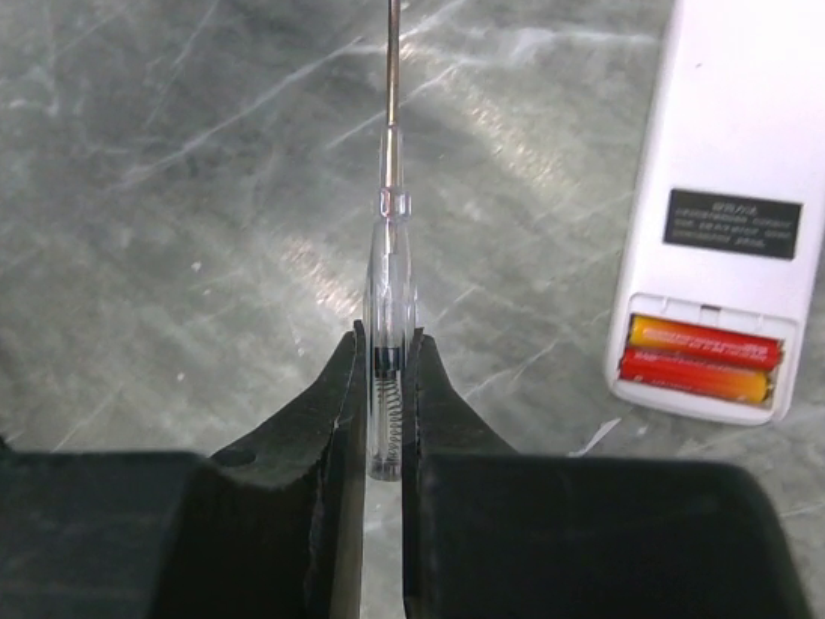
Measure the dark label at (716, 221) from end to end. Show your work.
Real size: about 3.6 cm
Edges: (668, 215), (796, 232)
Apparent size = sqrt((796 - 668)^2 + (232 - 215)^2) = 129 px
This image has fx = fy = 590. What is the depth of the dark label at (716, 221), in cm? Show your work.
Depth = focal length * real size / apparent size = 590 * 3.6 / 129 = 16.5 cm
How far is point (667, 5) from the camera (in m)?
0.197
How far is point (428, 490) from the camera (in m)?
0.033
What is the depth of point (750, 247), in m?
0.176
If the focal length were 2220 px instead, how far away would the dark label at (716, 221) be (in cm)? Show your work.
Depth = focal length * real size / apparent size = 2220 * 3.6 / 129 = 62.0 cm
